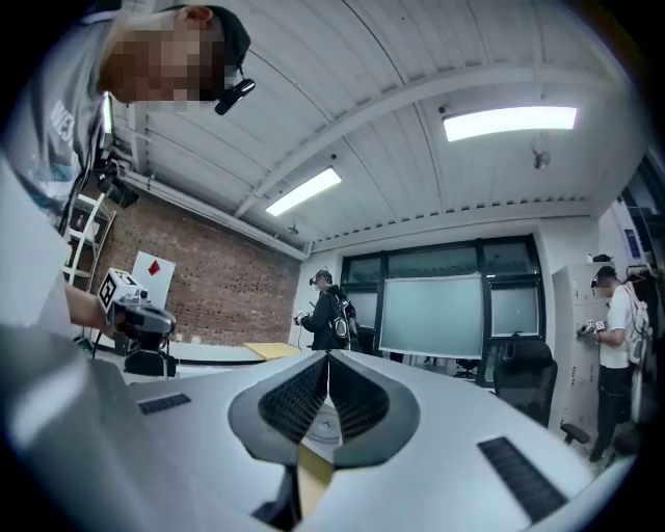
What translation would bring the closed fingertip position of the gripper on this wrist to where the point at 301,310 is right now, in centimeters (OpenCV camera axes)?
(-60.0, 71.6, 337.7)

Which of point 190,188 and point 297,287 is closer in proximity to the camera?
point 190,188

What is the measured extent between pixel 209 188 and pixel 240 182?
0.724 m

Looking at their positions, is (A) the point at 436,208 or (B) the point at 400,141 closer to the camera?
(B) the point at 400,141

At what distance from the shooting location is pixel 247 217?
2945 mm

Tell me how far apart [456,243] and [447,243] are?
156 millimetres

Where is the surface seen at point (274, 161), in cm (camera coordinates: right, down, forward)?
(-67.3, -143.0, 166.2)

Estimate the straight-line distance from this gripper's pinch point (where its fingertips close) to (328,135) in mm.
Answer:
1636

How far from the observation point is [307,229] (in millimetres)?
3154

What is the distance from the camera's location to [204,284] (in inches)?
90.91

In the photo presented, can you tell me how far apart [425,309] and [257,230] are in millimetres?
3233

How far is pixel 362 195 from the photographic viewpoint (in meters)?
2.046

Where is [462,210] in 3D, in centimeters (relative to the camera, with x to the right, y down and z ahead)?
(196.2, -96.3, 180.7)

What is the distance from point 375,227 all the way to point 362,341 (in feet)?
6.797

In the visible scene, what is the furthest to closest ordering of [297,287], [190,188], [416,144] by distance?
[297,287] > [190,188] > [416,144]

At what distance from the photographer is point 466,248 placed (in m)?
2.100

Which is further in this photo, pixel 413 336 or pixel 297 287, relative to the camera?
pixel 297 287

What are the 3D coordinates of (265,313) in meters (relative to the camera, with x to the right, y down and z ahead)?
(-1.338, 0.786, 3.165)

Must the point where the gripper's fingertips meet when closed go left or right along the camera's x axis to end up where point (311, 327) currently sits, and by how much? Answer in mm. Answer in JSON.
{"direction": "left", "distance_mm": 173}

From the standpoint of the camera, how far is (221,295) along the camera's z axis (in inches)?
99.68

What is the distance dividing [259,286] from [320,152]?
8.645 feet

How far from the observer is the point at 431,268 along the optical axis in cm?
240.8

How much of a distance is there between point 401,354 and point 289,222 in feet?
10.291

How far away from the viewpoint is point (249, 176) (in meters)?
1.912

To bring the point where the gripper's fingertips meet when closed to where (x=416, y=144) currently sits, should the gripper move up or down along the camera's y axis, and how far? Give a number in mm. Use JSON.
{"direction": "up", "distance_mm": 1361}

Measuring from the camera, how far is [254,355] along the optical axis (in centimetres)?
284.6

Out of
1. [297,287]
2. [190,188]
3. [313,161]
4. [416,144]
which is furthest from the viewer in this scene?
[297,287]
